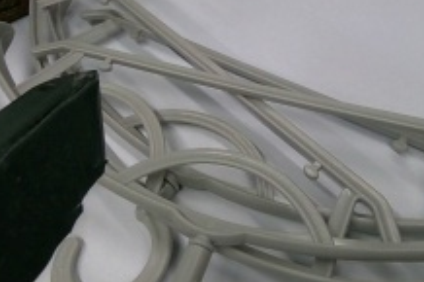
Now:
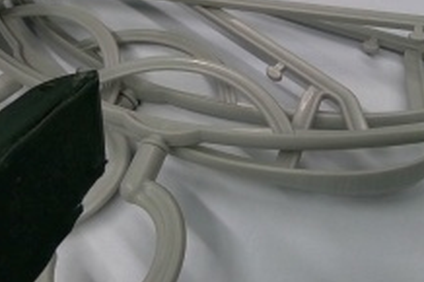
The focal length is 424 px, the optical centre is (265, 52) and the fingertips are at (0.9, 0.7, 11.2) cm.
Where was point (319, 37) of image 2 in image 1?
[352, 130]
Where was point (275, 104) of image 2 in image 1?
[313, 207]
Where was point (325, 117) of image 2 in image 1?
[359, 220]
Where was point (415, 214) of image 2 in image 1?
out of view
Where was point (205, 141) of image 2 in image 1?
[248, 242]
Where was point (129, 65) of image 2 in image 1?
[175, 155]
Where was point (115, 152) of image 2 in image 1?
[159, 243]
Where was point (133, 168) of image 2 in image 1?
[181, 270]
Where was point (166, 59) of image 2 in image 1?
[210, 152]
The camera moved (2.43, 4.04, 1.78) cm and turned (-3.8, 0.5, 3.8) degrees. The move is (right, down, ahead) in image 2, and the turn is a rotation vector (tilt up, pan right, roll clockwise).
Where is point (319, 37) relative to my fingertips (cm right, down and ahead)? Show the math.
Match in image 1: (352, 130)
Lens distortion: small
Without the rotation = (352, 130) rotated by (3.8, -0.5, -3.8) degrees = (351, 95)
Disparity in y = 95 - 37 = 58 px
Pixels from centre = 95 - 52 = 43 px
Depth = (focal length * move down - pixels from centre * move ahead) / disparity = (424 * 4.04 - 43 * 1.78) / 58 = (1712.96 - 76.54) / 58 = 1636.42 / 58 = 28.2 cm
Right of the camera = (x - centre x) * depth / focal length = (319 - 265) * 28.2 / 424 = 3.6 cm
Down from the camera = (y - centre y) * depth / focal length = (37 - 52) * 28.2 / 424 = -1.0 cm
Offset = (right, down, depth) - fingertips = (3.6, -1.0, 28.2) - (0.9, 0.7, 11.2) = (2.7, -1.7, 17.0) cm
Is that point where the fingertips would close? no
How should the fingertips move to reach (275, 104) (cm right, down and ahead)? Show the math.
Match in image 1: (313, 207)
Lens distortion: small
Without the rotation = (313, 207) rotated by (3.8, -0.5, -3.8) degrees = (317, 172)
Disparity in y = 172 - 104 = 68 px
Pixels from centre = 172 - 52 = 120 px
Depth = (focal length * move down - pixels from centre * move ahead) / disparity = (424 * 4.04 - 120 * 1.78) / 68 = (1712.96 - 213.6) / 68 = 1499.36 / 68 = 22.0 cm
Right of the camera = (x - centre x) * depth / focal length = (275 - 265) * 22.0 / 424 = 0.5 cm
Down from the camera = (y - centre y) * depth / focal length = (104 - 52) * 22.0 / 424 = 2.7 cm
Offset = (right, down, depth) - fingertips = (0.5, 2.7, 22.0) - (0.9, 0.7, 11.2) = (-0.4, 2.0, 10.8) cm
Is that point where the fingertips would close? no
